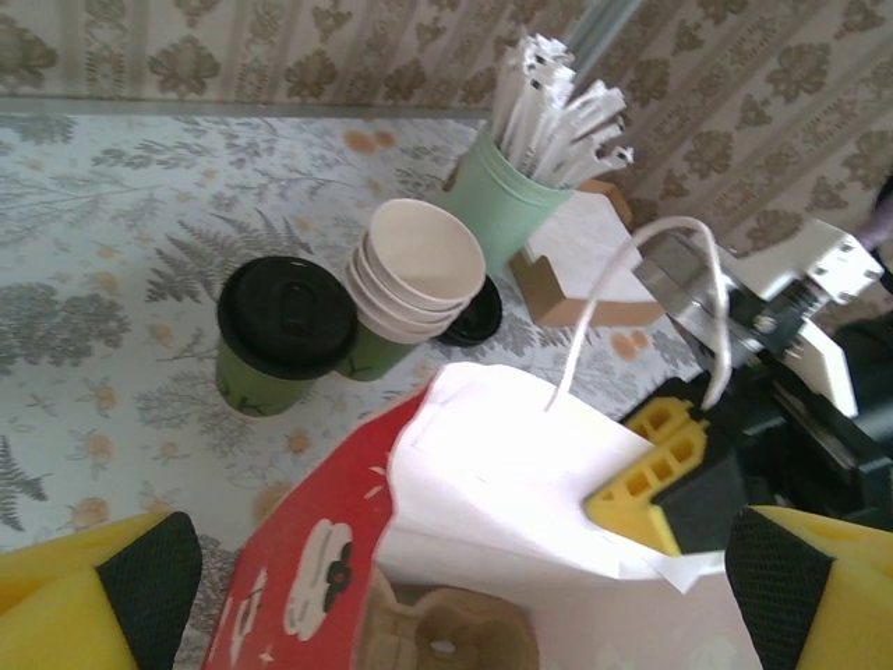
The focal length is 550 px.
After a horizontal mirror of the image, is the brown cardboard cup carrier at (444,641) found to the left or right of the takeout coffee at (288,335)?
Answer: left
Would packing the takeout coffee at (288,335) away shrink the tally of items left of the gripper in the camera's view?
Answer: yes
